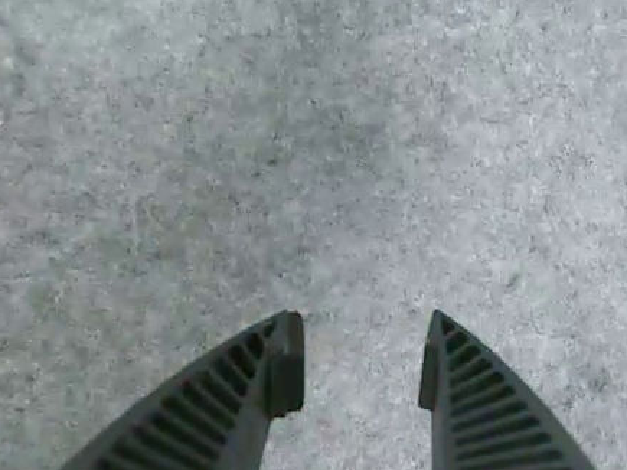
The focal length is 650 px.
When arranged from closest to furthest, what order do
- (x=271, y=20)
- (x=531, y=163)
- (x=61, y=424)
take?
(x=61, y=424), (x=271, y=20), (x=531, y=163)

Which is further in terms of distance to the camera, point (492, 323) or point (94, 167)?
point (492, 323)

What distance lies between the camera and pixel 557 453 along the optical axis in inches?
3.57

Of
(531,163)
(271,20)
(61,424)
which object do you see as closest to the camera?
(61,424)

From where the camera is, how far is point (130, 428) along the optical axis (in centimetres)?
9.5

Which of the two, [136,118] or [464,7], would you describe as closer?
[136,118]

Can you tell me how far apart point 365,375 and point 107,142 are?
0.129 metres

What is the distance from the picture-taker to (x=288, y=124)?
0.255m

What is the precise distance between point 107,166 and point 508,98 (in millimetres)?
173

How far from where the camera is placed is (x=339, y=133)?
26.1 centimetres

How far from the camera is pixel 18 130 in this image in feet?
0.740

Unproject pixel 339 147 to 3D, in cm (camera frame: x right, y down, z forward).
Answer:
(1.0, -3.5, 26.0)

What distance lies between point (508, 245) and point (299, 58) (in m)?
0.119

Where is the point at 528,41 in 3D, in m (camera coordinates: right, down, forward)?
(0.099, -0.089, 0.294)

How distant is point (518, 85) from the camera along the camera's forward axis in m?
0.290

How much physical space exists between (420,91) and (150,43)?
0.110 metres

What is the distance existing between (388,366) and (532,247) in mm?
86

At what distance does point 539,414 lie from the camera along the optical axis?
99 millimetres

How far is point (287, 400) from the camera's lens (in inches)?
4.90

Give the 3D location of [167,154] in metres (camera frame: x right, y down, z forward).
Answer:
(-0.053, -0.029, 0.240)

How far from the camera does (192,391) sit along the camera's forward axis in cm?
10.7

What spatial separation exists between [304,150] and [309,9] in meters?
0.059

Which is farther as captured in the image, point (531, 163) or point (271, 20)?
point (531, 163)
